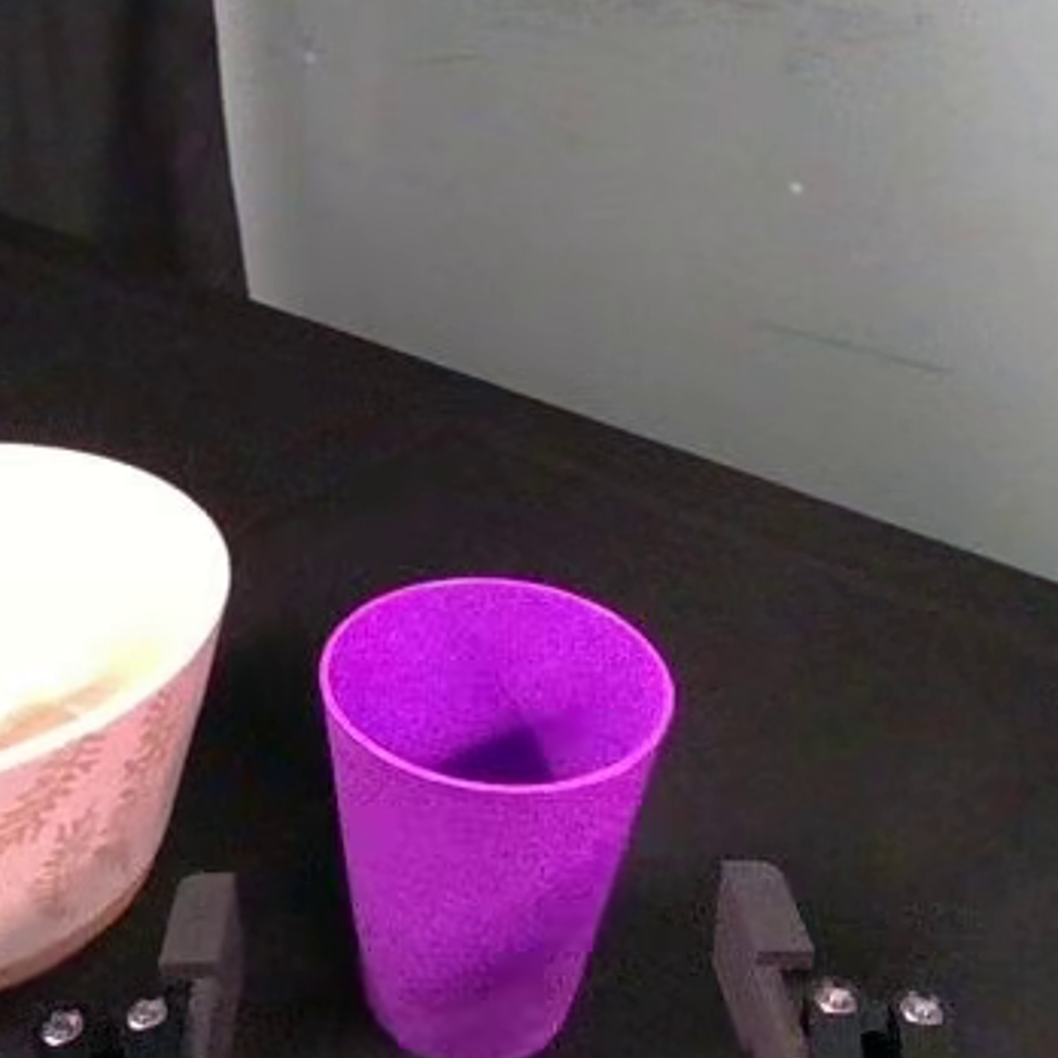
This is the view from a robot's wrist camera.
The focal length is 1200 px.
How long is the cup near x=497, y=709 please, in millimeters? 94 mm end to end.
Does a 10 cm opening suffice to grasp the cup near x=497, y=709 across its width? Yes
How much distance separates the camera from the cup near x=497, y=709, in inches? The cup near x=497, y=709 sits about 10.0 in away.
